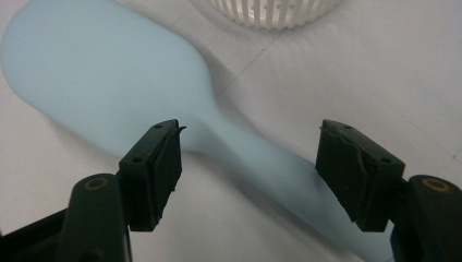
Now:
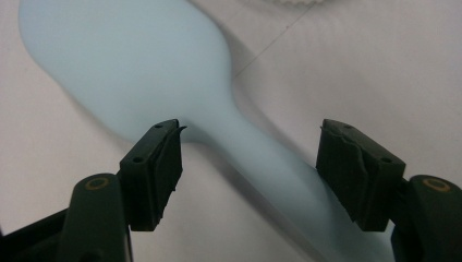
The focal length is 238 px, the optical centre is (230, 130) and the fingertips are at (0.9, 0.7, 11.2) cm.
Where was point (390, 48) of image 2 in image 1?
[354, 68]
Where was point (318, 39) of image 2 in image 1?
[291, 60]
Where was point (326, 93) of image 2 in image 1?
[302, 107]
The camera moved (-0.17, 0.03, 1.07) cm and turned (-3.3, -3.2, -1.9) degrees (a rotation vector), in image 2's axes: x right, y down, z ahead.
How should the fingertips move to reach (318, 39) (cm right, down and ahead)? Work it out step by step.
In image 1: (291, 60)
Lens distortion: small
Corrected for the turn = (291, 60) rotated by (3.3, 3.2, 1.9) degrees = (309, 46)
Parallax in x = 309 - 318 = -9 px, too small to triangulate
Depth: about 13.2 cm
Right of the camera = (x - centre x) * depth / focal length = (318 - 230) * 13.2 / 238 = 4.9 cm
Down from the camera = (y - centre y) * depth / focal length = (39 - 130) * 13.2 / 238 = -5.0 cm
Offset = (right, down, depth) - fingertips = (4.9, -5.0, 13.2) - (0.9, 0.7, 11.2) = (4.0, -5.7, 2.0) cm
Is that point where the fingertips would close? no
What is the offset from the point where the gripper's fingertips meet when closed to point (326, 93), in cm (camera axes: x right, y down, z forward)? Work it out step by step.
In image 1: (302, 107)
Lens distortion: small
Corrected for the turn = (302, 107) rotated by (3.3, 3.2, 1.9) degrees = (318, 95)
Parallax in x = 318 - 326 = -8 px, too small to triangulate
Depth: about 12.7 cm
Right of the camera = (x - centre x) * depth / focal length = (326 - 230) * 12.7 / 238 = 5.1 cm
Down from the camera = (y - centre y) * depth / focal length = (93 - 130) * 12.7 / 238 = -2.0 cm
Offset = (right, down, depth) - fingertips = (5.1, -2.0, 12.7) - (0.9, 0.7, 11.2) = (4.2, -2.7, 1.5) cm
Is that point where the fingertips would close? no
